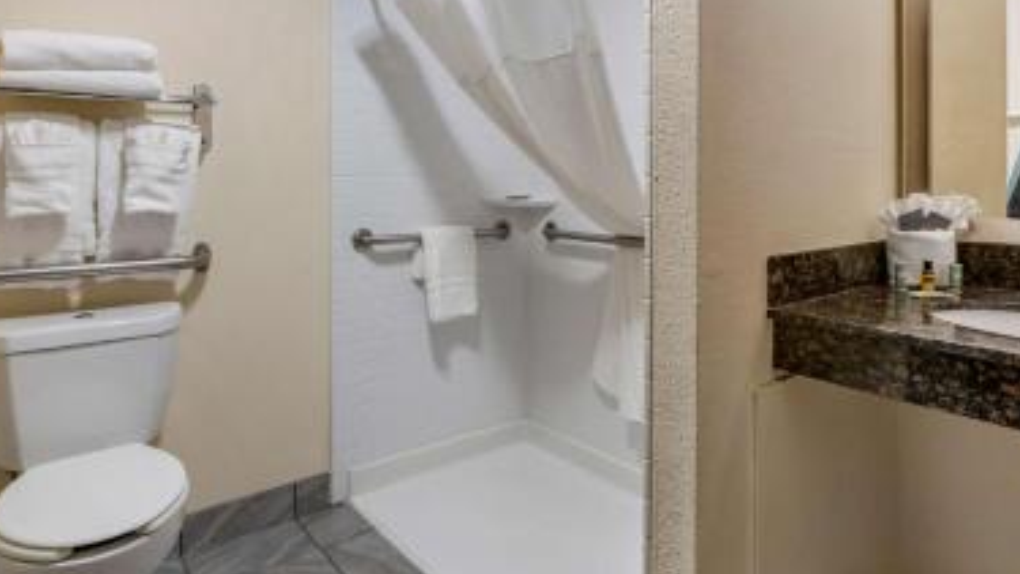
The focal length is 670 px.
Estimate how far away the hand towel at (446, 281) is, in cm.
251.6
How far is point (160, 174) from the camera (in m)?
1.829
